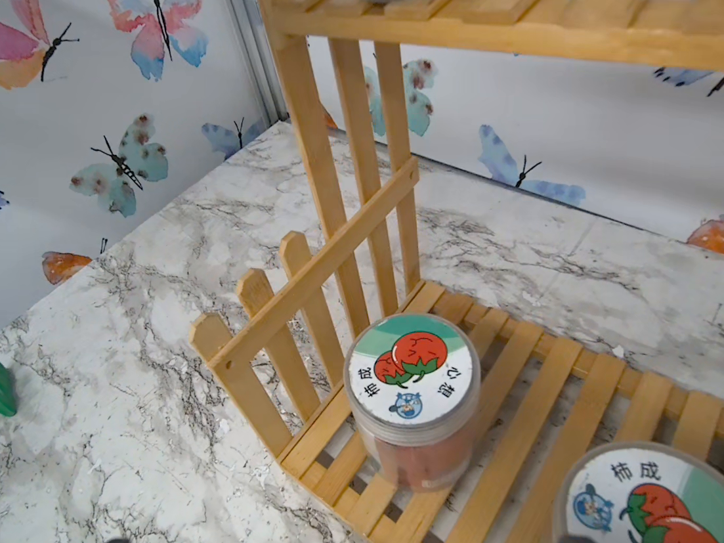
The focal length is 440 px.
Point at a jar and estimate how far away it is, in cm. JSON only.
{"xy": [413, 366], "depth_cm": 27.0}
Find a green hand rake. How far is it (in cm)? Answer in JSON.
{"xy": [2, 399], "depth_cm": 44.9}
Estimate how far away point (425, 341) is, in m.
0.280
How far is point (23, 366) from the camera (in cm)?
50.1
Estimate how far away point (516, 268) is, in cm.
44.1
